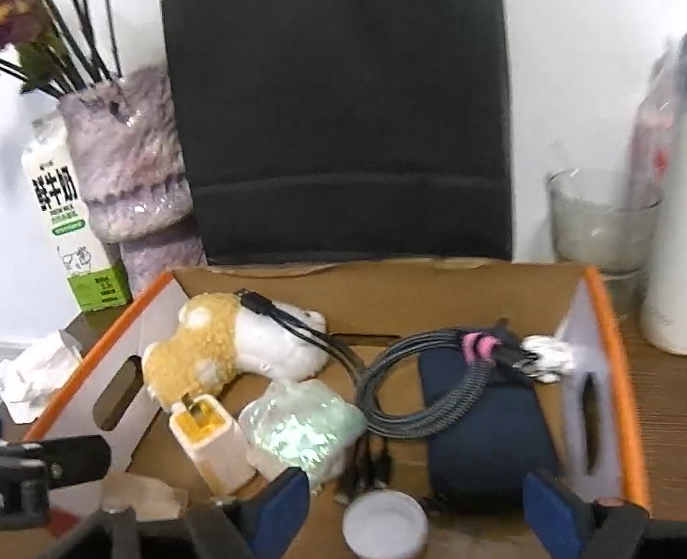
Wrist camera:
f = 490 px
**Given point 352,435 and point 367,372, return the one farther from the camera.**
Point 367,372

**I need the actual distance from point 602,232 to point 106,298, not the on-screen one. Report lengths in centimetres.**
49.4 cm

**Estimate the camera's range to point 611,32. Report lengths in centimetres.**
31.7 cm

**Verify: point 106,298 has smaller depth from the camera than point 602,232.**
No

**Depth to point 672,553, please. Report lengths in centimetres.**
6.5 cm

